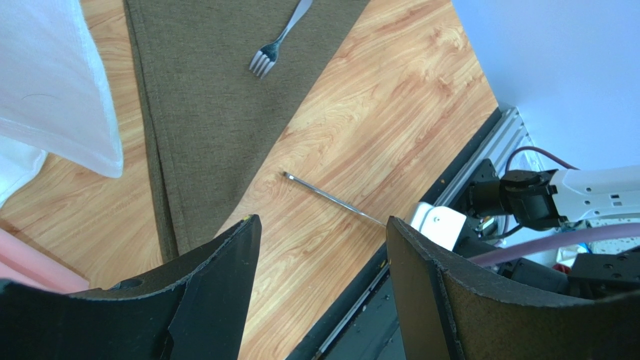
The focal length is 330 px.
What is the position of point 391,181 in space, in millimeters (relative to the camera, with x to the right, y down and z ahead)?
(101, -3, 489)

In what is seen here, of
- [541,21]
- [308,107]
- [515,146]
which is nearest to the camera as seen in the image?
[308,107]

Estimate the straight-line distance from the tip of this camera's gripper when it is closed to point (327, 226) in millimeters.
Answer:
265

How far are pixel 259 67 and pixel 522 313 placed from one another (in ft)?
1.256

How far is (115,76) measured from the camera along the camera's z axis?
0.299 meters

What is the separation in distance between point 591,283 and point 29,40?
0.381 metres

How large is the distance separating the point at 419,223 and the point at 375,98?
26.1 centimetres

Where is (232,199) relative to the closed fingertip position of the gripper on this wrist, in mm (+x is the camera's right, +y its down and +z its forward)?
(-95, -2, 189)

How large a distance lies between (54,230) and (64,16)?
238 mm

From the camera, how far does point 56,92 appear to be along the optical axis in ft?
0.421

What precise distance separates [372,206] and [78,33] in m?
0.400

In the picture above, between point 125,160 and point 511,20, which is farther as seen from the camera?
point 511,20

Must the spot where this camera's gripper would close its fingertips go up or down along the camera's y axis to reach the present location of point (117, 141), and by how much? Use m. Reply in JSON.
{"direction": "up", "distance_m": 0.040}

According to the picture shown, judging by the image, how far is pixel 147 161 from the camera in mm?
305

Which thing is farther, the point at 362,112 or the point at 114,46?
the point at 362,112

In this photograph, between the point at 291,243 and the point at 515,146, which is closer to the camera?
the point at 291,243

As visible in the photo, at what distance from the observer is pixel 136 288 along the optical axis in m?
0.067

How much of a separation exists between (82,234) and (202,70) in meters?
0.193

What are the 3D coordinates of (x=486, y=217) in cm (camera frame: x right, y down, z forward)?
(29.7, 6.3, 59.2)

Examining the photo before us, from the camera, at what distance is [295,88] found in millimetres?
400

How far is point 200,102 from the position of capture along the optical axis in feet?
1.111

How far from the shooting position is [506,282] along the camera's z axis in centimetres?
7.8

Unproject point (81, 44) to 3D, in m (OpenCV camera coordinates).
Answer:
(-0.075, -0.042, 0.098)

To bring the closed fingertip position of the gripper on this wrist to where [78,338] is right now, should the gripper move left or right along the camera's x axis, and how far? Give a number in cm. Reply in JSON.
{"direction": "left", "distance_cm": 3.3}

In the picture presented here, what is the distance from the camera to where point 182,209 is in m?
0.308

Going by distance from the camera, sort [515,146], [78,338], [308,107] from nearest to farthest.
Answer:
[78,338] < [308,107] < [515,146]

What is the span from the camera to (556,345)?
0.148 feet
